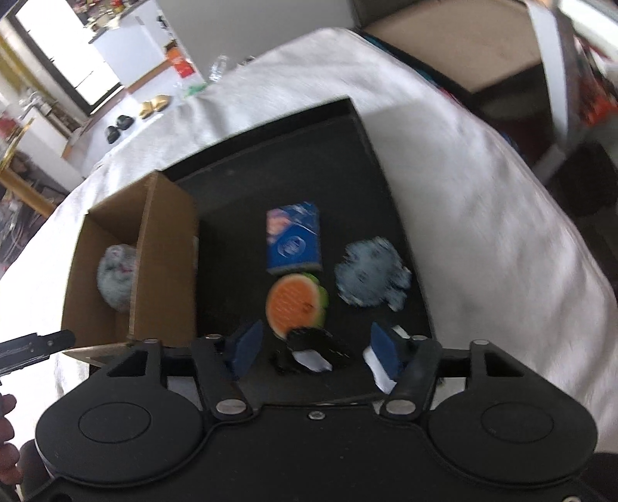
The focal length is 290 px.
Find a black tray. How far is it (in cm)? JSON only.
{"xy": [316, 155], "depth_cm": 33.0}
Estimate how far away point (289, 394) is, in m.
0.230
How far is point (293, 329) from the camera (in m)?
0.214
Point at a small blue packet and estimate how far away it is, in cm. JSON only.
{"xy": [292, 227], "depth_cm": 27.3}
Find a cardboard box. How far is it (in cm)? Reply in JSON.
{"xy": [151, 215], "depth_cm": 24.6}
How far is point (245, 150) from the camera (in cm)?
36.8
